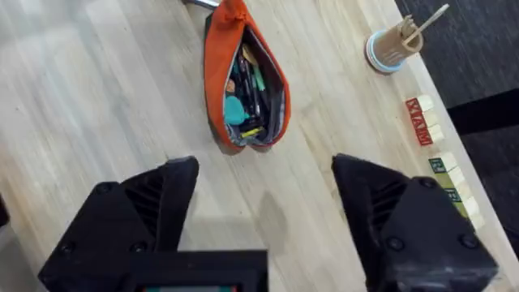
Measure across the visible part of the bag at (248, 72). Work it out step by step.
Actual size ≈ 10.8 cm
Endpoints: (204, 77), (280, 69)
Size in pixels = √((280 − 204)² + (77 − 69)²) = 76 px
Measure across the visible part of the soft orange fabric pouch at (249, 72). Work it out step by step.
Actual size ≈ 10.9 cm
Endpoints: (204, 77), (281, 69)
Size in pixels = √((281 − 204)² + (77 − 69)²) = 77 px
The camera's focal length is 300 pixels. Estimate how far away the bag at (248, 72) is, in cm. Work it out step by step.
Depth = focal length × actual size ÷ size in pixels = 300 × 10.8 ÷ 76 = 42.6 cm
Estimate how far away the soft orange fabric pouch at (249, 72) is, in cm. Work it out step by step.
Depth = focal length × actual size ÷ size in pixels = 300 × 10.9 ÷ 77 = 42.5 cm
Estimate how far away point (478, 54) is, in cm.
189.9
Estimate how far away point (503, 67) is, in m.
1.951
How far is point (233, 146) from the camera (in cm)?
40.4
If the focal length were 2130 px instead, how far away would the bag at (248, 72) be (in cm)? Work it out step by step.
Depth = focal length × actual size ÷ size in pixels = 2130 × 10.8 ÷ 76 = 302.7 cm
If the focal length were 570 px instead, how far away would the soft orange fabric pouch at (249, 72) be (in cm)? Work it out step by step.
Depth = focal length × actual size ÷ size in pixels = 570 × 10.9 ÷ 77 = 80.7 cm
